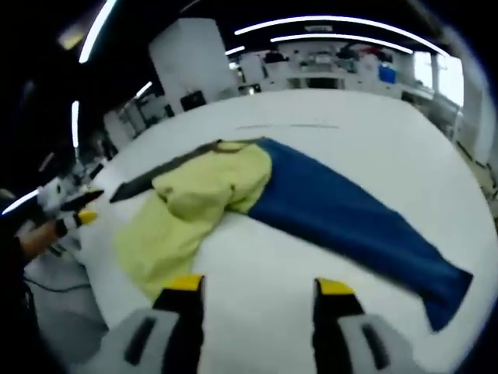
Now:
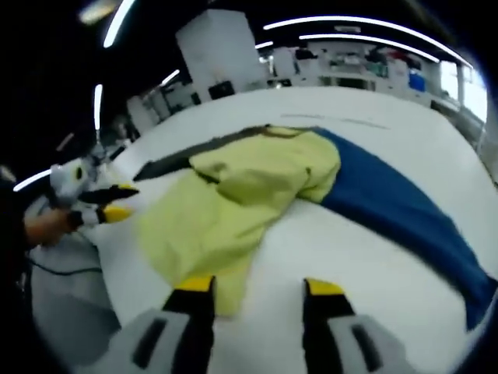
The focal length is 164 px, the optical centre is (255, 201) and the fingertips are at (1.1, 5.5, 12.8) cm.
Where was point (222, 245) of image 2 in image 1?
[169, 256]
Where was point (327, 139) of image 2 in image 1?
[265, 151]
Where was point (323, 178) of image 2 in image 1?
[250, 191]
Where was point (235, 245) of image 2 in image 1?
[177, 255]
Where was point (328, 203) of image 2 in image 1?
[254, 213]
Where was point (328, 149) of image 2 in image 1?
[263, 161]
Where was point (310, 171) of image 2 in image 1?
[234, 187]
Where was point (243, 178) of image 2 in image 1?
[183, 199]
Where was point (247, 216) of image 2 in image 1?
[188, 230]
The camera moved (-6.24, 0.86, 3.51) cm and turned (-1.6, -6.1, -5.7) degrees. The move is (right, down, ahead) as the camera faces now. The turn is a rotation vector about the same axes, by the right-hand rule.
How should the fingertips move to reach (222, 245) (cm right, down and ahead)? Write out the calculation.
Match in image 1: (169, 256)
Lens distortion: too large to triangulate
Depth ~ 15.7 cm
Right of the camera ~ -3.4 cm
Down from the camera ~ 4.5 cm
Offset = (right, down, depth) - fingertips = (-3.4, 4.5, 15.7) - (1.1, 5.5, 12.8) = (-4.5, -1.0, 2.9) cm
Between the fingers? no
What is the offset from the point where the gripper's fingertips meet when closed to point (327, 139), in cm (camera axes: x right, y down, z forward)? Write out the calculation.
Match in image 1: (265, 151)
Lens distortion: too large to triangulate
Depth ~ 23.6 cm
Right of the camera ~ 11.7 cm
Down from the camera ~ -10.0 cm
Offset = (right, down, depth) - fingertips = (11.7, -10.0, 23.6) - (1.1, 5.5, 12.8) = (10.6, -15.5, 10.8) cm
Between the fingers? no
